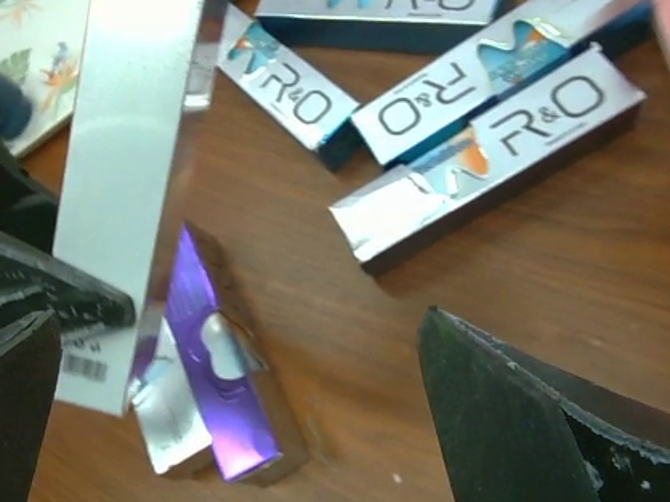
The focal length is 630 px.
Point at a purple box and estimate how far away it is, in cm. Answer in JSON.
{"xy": [242, 406], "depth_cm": 38.7}
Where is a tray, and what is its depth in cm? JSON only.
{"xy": [18, 16], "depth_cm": 72.1}
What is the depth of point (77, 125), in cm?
22.7
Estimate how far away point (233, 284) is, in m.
0.474
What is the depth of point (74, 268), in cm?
24.2
